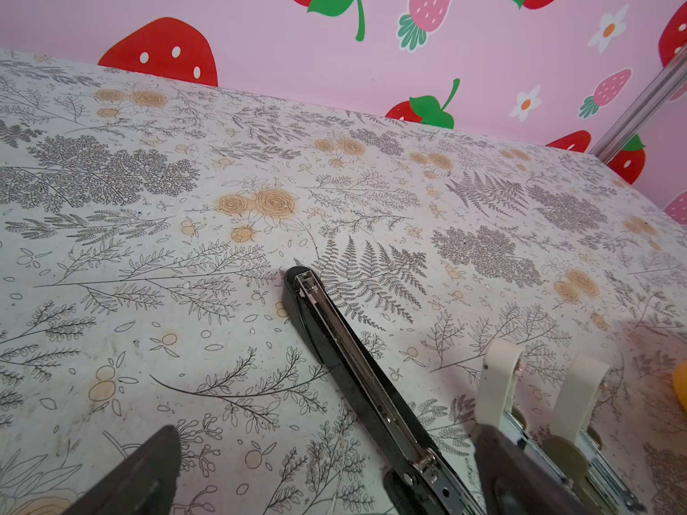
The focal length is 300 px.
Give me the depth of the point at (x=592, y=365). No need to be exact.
19 centimeters.
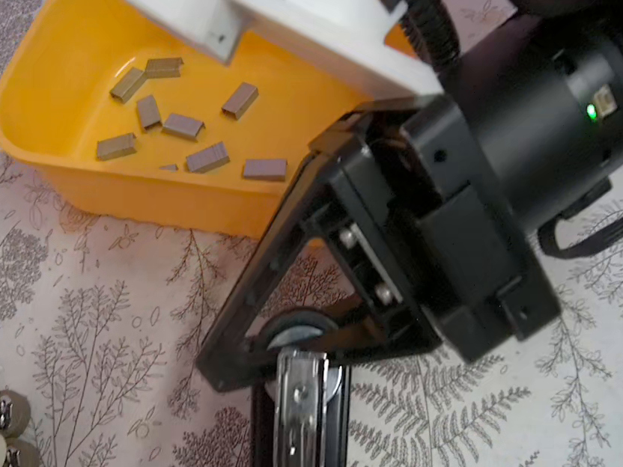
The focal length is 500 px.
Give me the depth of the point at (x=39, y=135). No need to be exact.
33 centimeters.
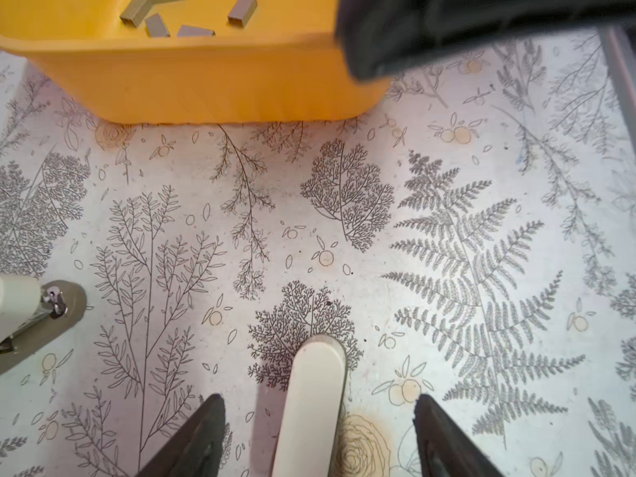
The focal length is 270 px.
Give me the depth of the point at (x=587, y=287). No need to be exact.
15 centimeters.
